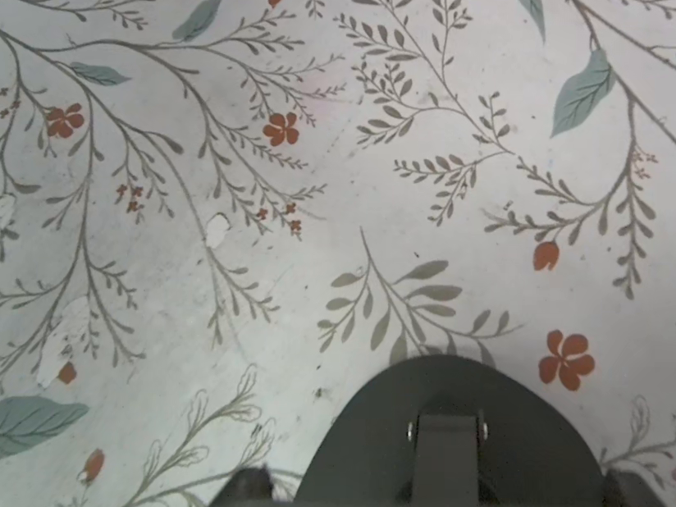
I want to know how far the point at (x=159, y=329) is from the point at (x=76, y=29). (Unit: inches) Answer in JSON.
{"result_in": 5.5}
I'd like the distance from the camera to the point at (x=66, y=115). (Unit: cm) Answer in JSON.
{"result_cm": 24.0}
